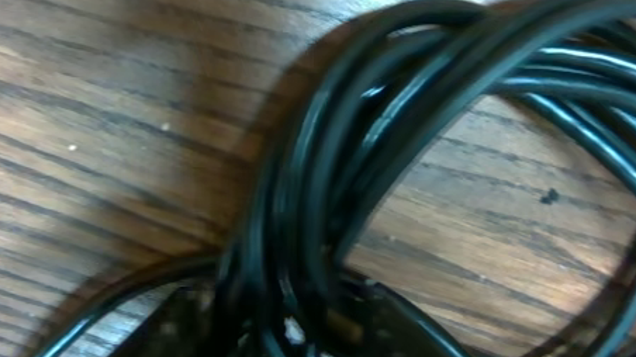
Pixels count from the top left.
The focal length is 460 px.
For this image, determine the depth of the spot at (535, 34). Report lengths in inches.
It's about 3.4 in away.

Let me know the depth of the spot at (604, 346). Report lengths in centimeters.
Its depth is about 11.7 cm.

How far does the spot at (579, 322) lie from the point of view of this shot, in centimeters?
Looks like 11.8 cm.

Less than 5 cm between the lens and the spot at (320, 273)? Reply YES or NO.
NO

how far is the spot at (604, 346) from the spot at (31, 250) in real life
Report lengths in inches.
About 5.3 in apart.

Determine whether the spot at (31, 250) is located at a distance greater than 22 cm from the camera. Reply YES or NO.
NO

